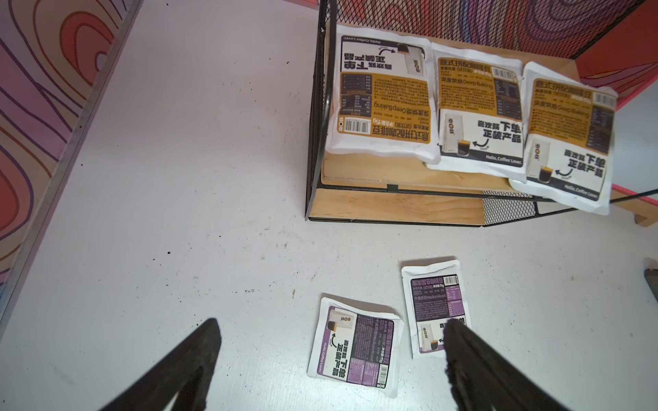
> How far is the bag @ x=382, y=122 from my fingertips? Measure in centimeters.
15.3 cm
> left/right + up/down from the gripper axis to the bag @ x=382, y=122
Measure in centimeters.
4.3 cm right, then 5.8 cm up
